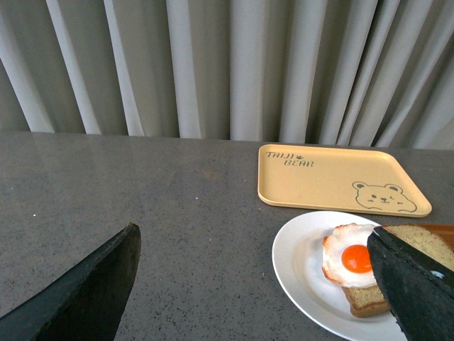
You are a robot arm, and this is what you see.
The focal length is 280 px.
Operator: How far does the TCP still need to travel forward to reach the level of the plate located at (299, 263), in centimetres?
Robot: around 19.3 centimetres
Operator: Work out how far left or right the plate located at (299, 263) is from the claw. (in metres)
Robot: 0.089 metres to the right
